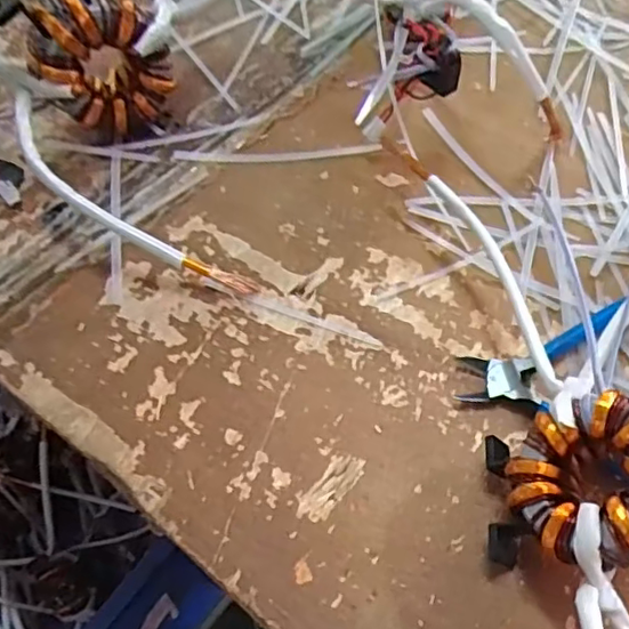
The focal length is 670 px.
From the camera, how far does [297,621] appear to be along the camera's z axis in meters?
0.30

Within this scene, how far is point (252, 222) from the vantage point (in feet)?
1.49

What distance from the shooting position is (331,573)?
0.32 m

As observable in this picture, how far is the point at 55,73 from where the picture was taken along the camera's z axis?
1.519 ft

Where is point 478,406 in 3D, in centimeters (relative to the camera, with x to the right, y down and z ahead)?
(9.0, 5.0, 35.3)

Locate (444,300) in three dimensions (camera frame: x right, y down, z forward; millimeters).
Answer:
(78, -7, 398)

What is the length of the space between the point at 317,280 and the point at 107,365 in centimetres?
13.0

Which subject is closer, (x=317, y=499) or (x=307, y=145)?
(x=317, y=499)

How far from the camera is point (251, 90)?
0.52m

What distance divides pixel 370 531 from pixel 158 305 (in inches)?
7.54

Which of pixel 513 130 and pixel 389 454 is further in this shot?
pixel 513 130

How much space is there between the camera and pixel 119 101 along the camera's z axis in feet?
1.62

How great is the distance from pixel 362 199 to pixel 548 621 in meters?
0.28

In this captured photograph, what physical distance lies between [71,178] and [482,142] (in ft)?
0.87

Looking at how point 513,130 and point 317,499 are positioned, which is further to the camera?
point 513,130

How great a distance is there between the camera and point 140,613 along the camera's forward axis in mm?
722

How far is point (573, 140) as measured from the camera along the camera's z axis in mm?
453

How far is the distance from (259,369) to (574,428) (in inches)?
7.18

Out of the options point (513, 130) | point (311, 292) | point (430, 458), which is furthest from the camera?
point (513, 130)

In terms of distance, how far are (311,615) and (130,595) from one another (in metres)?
0.43

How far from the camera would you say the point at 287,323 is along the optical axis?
40.7 cm

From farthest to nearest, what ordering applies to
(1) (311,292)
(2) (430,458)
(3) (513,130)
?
(3) (513,130) → (1) (311,292) → (2) (430,458)

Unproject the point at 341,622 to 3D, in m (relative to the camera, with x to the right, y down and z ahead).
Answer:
(0.012, 0.147, 0.301)
